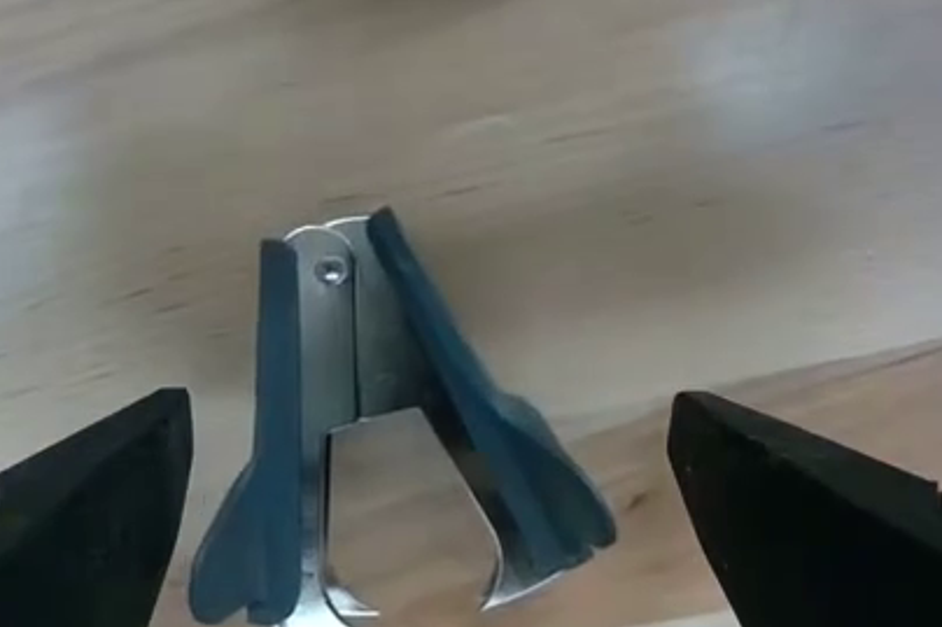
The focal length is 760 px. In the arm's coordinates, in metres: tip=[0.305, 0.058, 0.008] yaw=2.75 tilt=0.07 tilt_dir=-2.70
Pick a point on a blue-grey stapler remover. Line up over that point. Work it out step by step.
Blue-grey stapler remover: at (367, 355)
Where the gripper would land: (429, 431)
Offset right in the image: about -0.009 m
Offset up in the image: about 0.014 m
Image right, in the arm's axes = (cos(yaw), sin(yaw)) = (cos(2.75), sin(2.75)) = (-0.924, 0.382)
Image up, in the arm's axes = (-sin(yaw), cos(yaw)) = (-0.382, -0.924)
Move = offset right * image right + offset up * image up = -0.009 * (-0.924, 0.382) + 0.014 * (-0.382, -0.924) = (0.003, -0.016) m
New position = tip + move = (0.305, 0.058) + (0.003, -0.016) = (0.308, 0.042) m
Distance to move = sqrt(0.003^2 + (-0.016)^2) = 0.016 m
Lined up before the move (within 0.02 m)? 0.016 < 0.02, so yes
